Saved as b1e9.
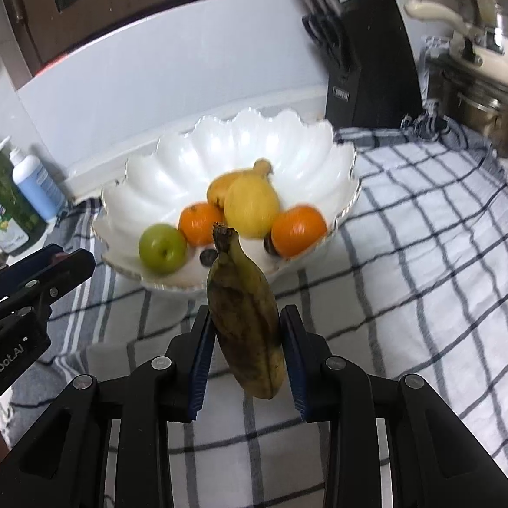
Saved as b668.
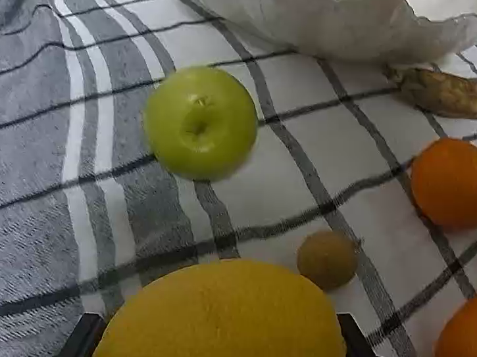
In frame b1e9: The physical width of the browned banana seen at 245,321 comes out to 3 centimeters.
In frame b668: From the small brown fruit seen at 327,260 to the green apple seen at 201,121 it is 7 centimeters.
